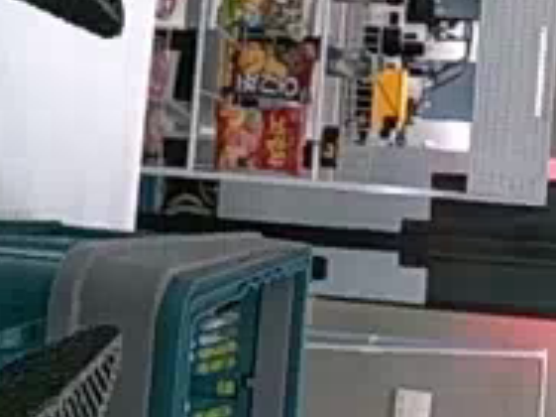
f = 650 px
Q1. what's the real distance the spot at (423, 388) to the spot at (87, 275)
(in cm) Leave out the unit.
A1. 210.4

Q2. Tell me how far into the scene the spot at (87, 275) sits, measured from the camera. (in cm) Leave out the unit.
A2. 30.3

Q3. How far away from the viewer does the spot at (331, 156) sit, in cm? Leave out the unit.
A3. 143.1

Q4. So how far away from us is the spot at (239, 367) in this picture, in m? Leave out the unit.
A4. 0.568

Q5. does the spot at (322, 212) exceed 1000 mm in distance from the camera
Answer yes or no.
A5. yes

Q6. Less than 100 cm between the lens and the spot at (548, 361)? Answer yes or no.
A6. no

